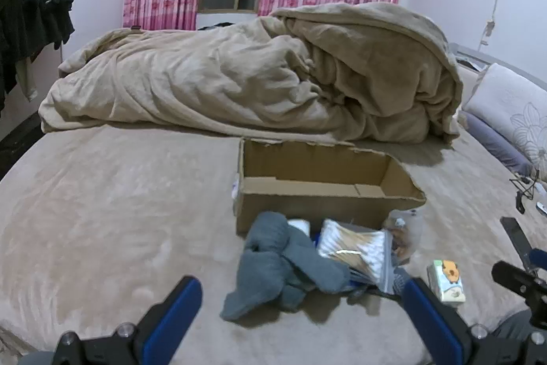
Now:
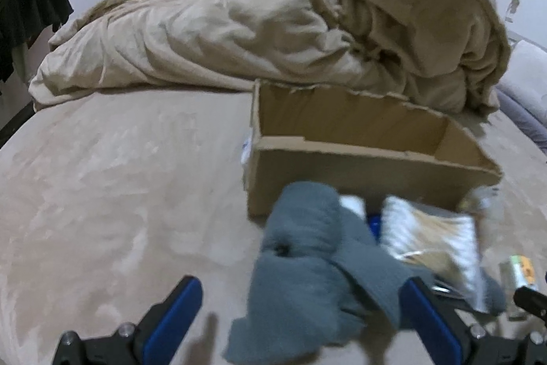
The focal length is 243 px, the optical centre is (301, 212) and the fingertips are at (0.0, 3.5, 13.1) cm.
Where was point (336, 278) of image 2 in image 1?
[284, 263]
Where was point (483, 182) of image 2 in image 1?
[405, 206]
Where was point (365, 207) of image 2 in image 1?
[309, 226]
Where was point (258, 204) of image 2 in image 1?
[242, 225]
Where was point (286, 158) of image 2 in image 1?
[259, 198]
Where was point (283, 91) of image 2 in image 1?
[261, 146]
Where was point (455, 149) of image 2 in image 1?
[394, 181]
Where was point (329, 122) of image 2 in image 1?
[294, 166]
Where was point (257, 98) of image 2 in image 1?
[242, 154]
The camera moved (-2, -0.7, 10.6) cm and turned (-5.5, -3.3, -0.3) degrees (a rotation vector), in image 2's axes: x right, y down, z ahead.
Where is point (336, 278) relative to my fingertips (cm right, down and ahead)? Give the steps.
Match in image 1: (284, 263)
Lens distortion: small
Without the rotation = (284, 263) rotated by (5.5, 3.3, 0.3) degrees = (298, 239)
Parallax in y = 239 - 278 = -39 px
Pixels from centre = 239 - 212 = 27 px
Depth = (focal length * move down - pixels from centre * move ahead) / parallax = (243 * (-0.7) - 27 * 10.6) / (-39) = (-170.1 - 286.2) / (-39) = -456.3 / (-39) = 11.7 cm
Right of the camera ≈ 1.8 cm
Down from the camera ≈ 3.3 cm
From the fingertips = (right, down, depth) - fingertips = (1.8, 3.3, 11.7) - (0.0, 3.5, 13.1) = (1.8, -0.2, -1.4) cm
Between the fingers? yes
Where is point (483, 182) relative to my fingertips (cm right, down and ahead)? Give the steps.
Match in image 1: (405, 206)
Lens distortion: too large to triangulate
Depth by eye ≈ 18.6 cm
Right of the camera ≈ 17.8 cm
Down from the camera ≈ -2.9 cm
From the fingertips = (right, down, depth) - fingertips = (17.8, -2.9, 18.6) - (0.0, 3.5, 13.1) = (17.8, -6.4, 5.5) cm
Between the fingers? no
